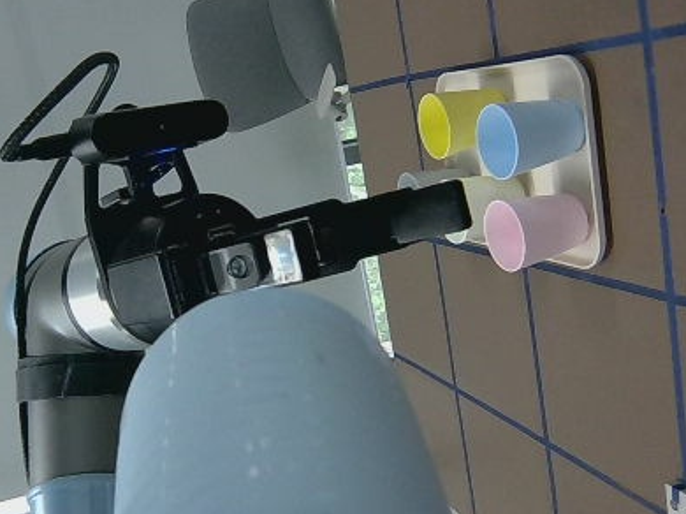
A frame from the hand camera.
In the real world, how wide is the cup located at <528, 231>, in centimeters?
about 6.4 centimeters
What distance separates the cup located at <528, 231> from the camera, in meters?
about 0.812 meters
